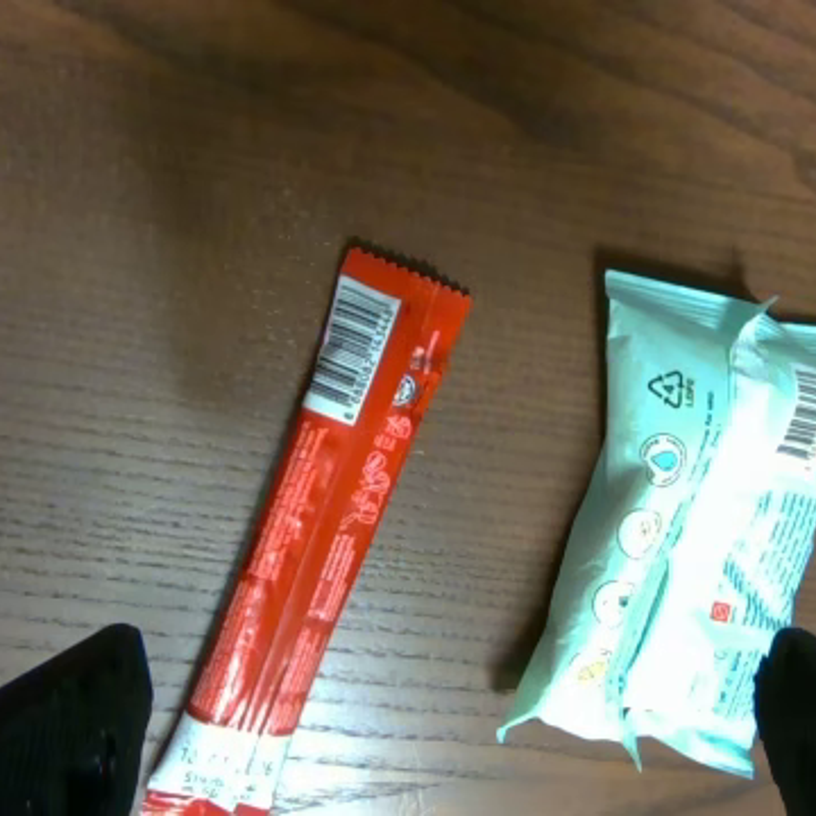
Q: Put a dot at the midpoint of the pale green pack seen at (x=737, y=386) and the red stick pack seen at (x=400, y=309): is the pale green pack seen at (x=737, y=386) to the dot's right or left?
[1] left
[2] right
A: [2] right
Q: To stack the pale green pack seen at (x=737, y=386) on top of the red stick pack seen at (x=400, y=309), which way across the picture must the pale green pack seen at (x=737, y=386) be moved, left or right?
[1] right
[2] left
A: [2] left
